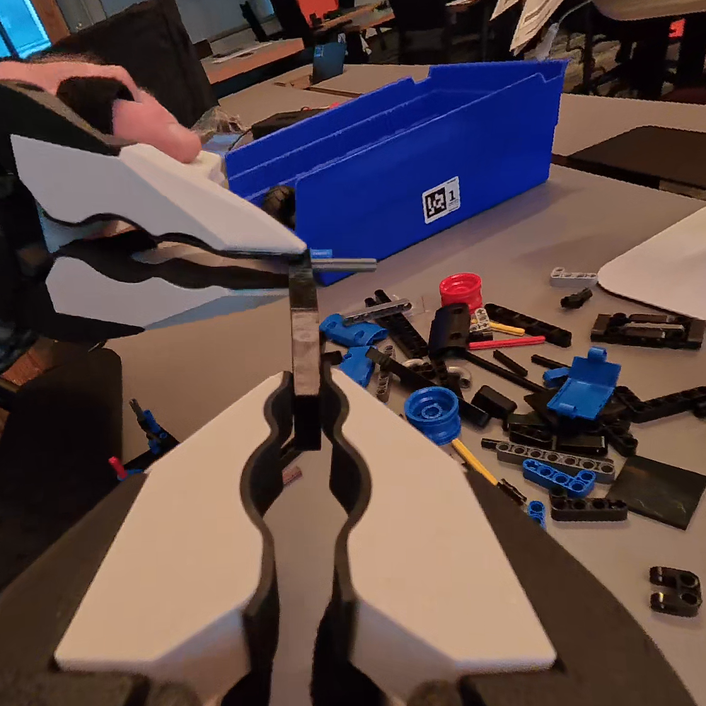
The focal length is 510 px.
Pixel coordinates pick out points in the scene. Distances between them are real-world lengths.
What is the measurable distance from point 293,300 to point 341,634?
9.9 cm

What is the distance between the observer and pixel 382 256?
51.3cm

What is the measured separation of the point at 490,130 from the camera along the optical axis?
50.2 cm

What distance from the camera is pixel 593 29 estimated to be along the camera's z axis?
7.321 feet

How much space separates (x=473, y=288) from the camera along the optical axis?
390mm

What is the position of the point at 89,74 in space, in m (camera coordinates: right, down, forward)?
(-0.102, -0.105, 0.204)

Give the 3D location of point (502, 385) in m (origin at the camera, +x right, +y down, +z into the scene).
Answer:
(0.091, 0.023, 0.324)

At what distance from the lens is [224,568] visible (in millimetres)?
70

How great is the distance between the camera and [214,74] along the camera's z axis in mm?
1750

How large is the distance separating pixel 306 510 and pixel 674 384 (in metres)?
0.212

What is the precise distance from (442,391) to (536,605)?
0.234 metres

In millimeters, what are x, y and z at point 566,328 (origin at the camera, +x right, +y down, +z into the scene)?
(140, -12, 357)

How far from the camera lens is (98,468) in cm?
31.7

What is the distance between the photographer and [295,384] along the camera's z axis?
0.445 feet

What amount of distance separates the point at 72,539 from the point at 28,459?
330mm

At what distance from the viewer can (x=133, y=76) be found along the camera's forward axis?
105.1 centimetres

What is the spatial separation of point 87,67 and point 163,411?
0.242m
